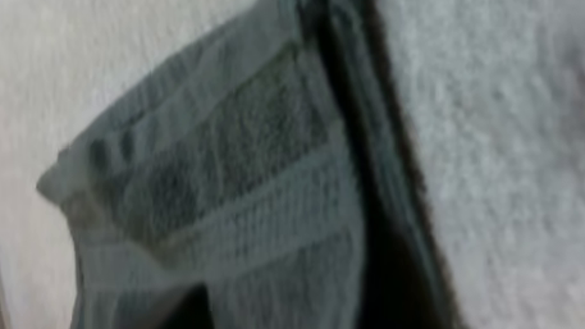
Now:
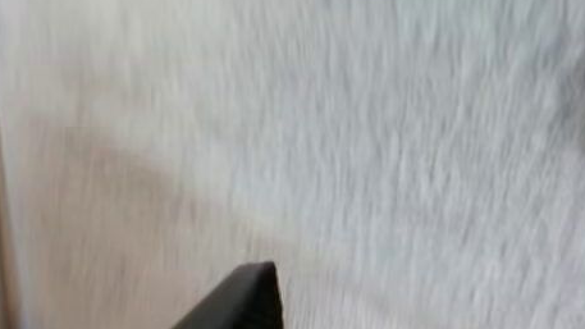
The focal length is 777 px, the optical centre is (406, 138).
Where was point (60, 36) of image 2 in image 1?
[32, 280]
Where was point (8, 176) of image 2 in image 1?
out of view
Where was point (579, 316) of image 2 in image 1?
out of view
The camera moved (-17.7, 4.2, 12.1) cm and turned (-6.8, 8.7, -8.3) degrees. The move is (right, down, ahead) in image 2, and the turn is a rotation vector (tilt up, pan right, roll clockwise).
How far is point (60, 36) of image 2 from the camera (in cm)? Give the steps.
Match in image 1: (32, 280)
Lens distortion: small
With the camera's turn undone = (32, 280) rotated by (6.8, -8.7, 8.3) degrees = (-132, 127)
Shift in x = -132 - 60 = -192 px
Pixels from centre = -132 - 406 = -538 px
Depth = (focal length * move right - pixels from centre * move ahead) / shift = (777 * (-17.7) - (-538) * 12.1) / (-192) = (-13752.9 - (-6509.8)) / (-192) = -7243.1 / (-192) = 37.7 cm
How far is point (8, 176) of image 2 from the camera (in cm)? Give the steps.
Match in image 1: out of view, so can't triangulate
Depth: about 44.9 cm
